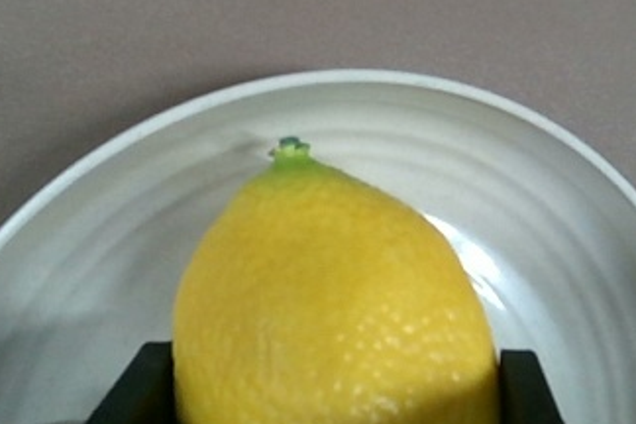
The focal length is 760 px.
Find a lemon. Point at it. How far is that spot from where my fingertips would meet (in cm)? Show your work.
Where the fingertips would meet: at (339, 402), depth: about 16.4 cm
Lemon: at (336, 364), depth: about 12.4 cm
Forward = object depth - fingertip depth = 12.4 - 16.4 = -4.0 cm
Right of the fingertips: about 0.2 cm
Down from the fingertips: about -2.2 cm
Distance = sqrt(forward^2 + right^2 + down^2) = sqrt((-4.0)^2 + 0.2^2 + (-2.2)^2) = 4.6 cm
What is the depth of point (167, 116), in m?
0.15
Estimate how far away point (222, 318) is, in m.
0.13
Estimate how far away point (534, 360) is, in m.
0.15
